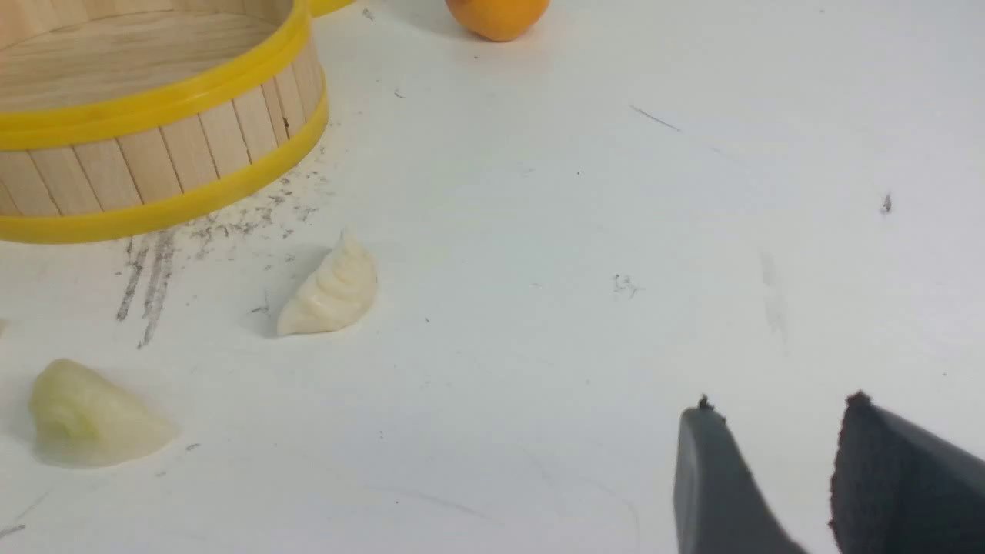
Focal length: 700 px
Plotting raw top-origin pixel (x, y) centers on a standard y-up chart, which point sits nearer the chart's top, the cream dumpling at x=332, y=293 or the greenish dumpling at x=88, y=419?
The greenish dumpling.

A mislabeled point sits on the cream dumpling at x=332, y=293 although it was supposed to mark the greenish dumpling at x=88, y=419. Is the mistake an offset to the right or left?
Right.

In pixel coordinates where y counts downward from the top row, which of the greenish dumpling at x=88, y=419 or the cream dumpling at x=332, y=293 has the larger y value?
The greenish dumpling.

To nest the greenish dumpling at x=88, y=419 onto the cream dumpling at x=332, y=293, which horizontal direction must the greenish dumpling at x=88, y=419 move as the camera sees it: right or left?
Right.

